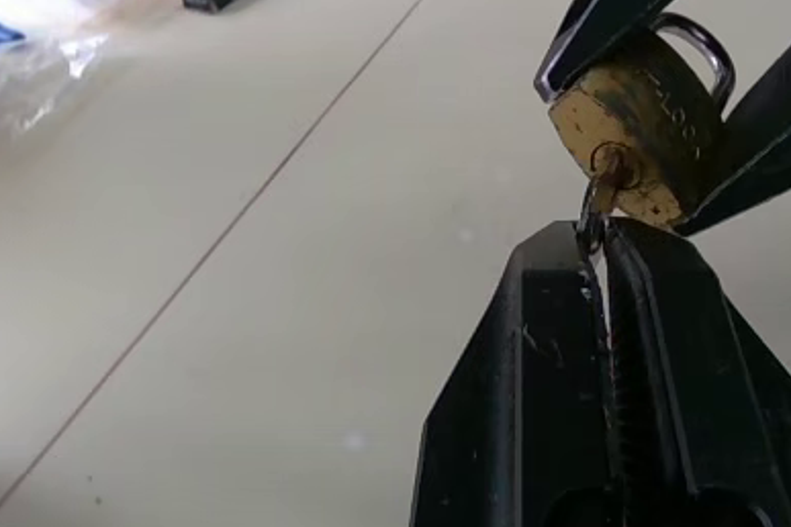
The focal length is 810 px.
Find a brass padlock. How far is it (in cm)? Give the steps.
Pixel: (642, 107)
Opposite edges: (607, 59), (717, 180)
Apparent span = √((717 − 607)² + (180 − 59)²) = 164 px
Actual span ≈ 2.4 cm
Distance = focal length × actual span ÷ apparent span = 810 × 2.4 ÷ 164 = 11.9 cm
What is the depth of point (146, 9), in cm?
47.1
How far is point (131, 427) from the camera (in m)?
0.249
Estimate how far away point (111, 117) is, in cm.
38.9
